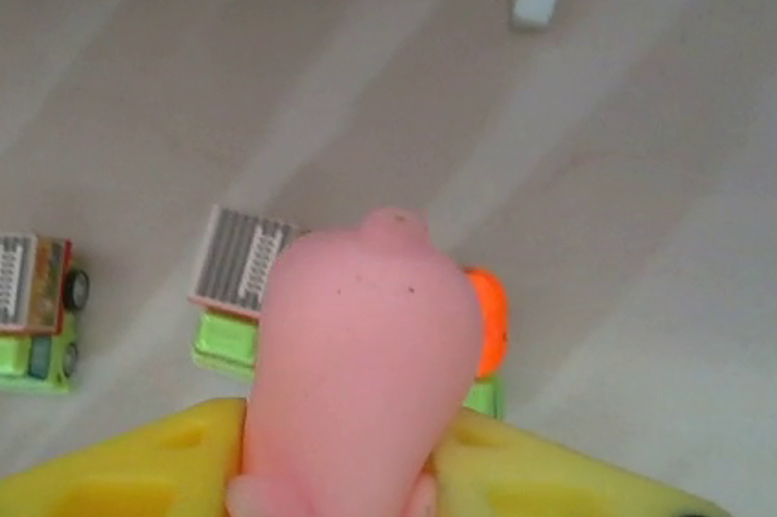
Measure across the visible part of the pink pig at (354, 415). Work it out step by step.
True span ≈ 2.2 cm
Opposite edges: (250, 395), (441, 433)
Span in the image = √((441 - 250)² + (433 - 395)²) = 195 px
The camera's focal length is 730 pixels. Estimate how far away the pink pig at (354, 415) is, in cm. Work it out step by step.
Depth = focal length × true span / span in the image = 730 × 2.2 / 195 = 8.2 cm
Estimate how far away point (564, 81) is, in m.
0.242
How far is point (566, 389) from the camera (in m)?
0.218
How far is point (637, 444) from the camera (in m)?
0.212
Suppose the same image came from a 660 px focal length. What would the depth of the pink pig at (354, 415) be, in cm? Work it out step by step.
Depth = focal length × true span / span in the image = 660 × 2.2 / 195 = 7.4 cm
